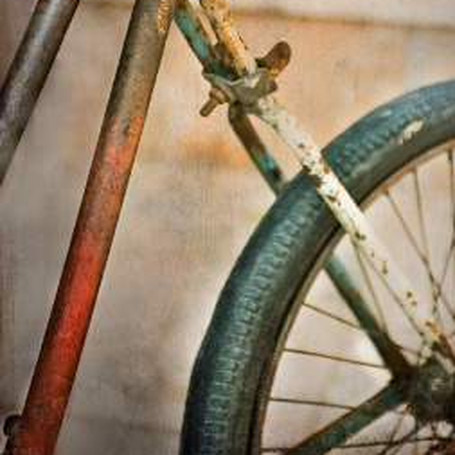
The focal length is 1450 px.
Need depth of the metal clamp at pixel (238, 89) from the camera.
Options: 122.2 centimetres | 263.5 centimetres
122.2 centimetres
